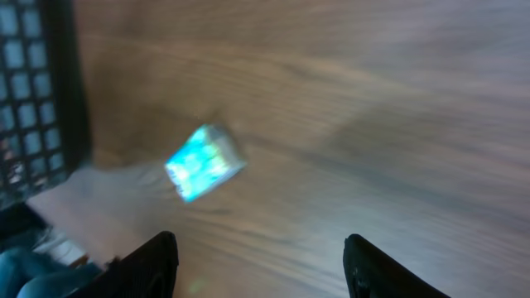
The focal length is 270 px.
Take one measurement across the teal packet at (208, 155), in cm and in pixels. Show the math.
Real size: about 7.8 cm
Edges: (171, 180), (233, 140)
Size in pixels = sqrt((233 - 171)^2 + (180 - 140)^2) = 74 px
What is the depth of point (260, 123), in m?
0.24
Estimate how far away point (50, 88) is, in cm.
35.0
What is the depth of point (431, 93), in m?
0.17
